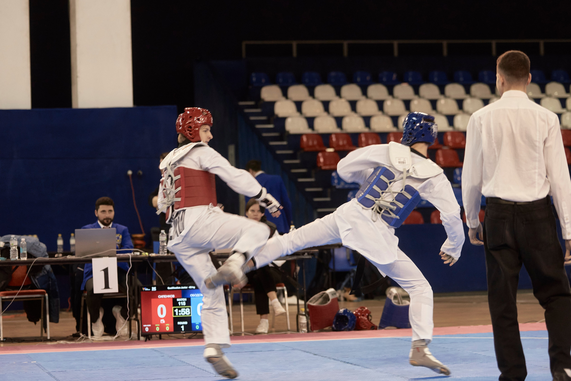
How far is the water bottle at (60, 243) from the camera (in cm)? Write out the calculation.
Edges: (60, 233), (60, 253)
Actual size ≈ 22.1 cm
Size in the image = 253 - 233 = 20 px
Focal length ≈ 1580 px
Distance from the camera = focal length * actual size / size in the image = 1580 * 22.1 / 20 = 1745.9 cm
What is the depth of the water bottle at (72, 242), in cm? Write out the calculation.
Edges: (72, 232), (72, 253)
Actual size ≈ 23.1 cm
Size in the image = 253 - 232 = 21 px
Distance from the camera = focal length * actual size / size in the image = 1580 * 23.1 / 21 = 1738.0 cm
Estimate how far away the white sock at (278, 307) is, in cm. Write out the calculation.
Edges: (274, 298), (281, 314)
Actual size ≈ 15.8 cm
Size in the image = sqrt((281 - 274)^2 + (314 - 298)^2) = 17 px
Distance from the camera = focal length * actual size / size in the image = 1580 * 15.8 / 17 = 1468.5 cm
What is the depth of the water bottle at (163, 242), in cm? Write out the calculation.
Edges: (163, 229), (163, 254)
Actual size ≈ 22.6 cm
Size in the image = 254 - 229 = 25 px
Distance from the camera = focal length * actual size / size in the image = 1580 * 22.6 / 25 = 1428.3 cm
